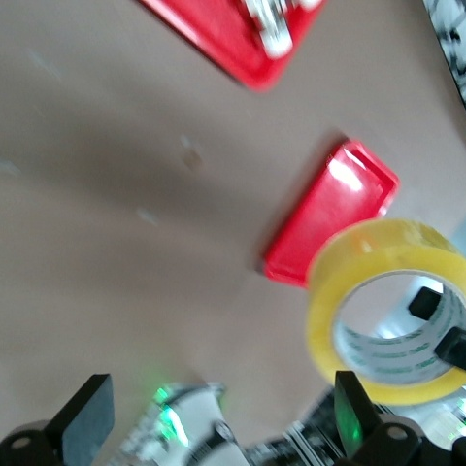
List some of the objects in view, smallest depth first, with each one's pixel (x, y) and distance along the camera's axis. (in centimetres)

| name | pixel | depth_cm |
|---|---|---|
| red plastic tray | [223, 30] | 50.4 |
| red plastic tray | [352, 186] | 84.3 |

